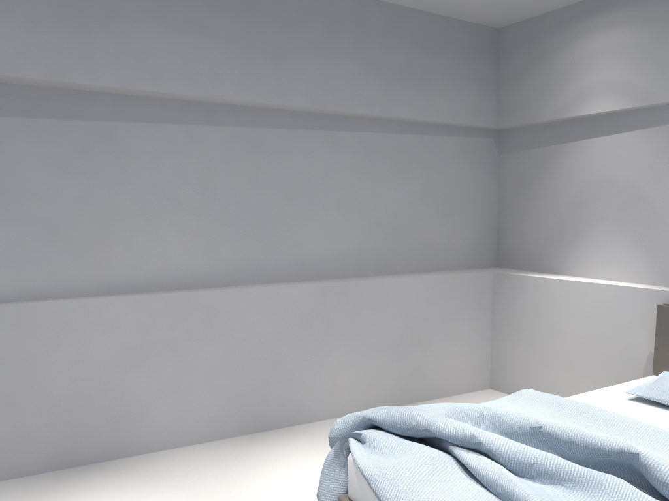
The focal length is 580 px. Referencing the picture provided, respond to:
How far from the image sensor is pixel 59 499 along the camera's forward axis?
108 inches

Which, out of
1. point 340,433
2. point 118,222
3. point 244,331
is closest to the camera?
point 340,433

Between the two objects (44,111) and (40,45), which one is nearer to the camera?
(40,45)

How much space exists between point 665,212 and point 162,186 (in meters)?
2.99

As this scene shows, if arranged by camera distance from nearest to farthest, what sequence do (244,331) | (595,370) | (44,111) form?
(44,111) < (244,331) < (595,370)

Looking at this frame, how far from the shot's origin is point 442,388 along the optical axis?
4.21 meters

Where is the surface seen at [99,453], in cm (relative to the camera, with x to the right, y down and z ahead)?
(-127, 110, 314)

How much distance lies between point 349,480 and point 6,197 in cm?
216

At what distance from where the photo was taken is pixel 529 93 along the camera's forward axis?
13.8ft

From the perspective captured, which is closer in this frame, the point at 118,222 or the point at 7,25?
the point at 7,25

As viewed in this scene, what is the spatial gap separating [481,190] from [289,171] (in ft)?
5.51

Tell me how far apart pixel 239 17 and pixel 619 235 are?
108 inches

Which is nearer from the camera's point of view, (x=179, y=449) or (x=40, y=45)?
(x=40, y=45)

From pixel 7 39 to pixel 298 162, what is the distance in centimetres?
170

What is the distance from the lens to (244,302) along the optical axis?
3.46 metres

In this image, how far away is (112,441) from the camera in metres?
3.16

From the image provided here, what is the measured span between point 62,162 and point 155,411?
145 centimetres

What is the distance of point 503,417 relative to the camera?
7.55ft

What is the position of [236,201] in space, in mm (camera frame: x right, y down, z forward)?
(-595, -296, 3528)

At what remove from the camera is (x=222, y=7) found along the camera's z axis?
325 cm

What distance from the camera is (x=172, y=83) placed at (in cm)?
313

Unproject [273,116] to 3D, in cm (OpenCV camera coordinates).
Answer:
(-38, -84, 361)

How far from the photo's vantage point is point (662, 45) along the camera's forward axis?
11.2 feet
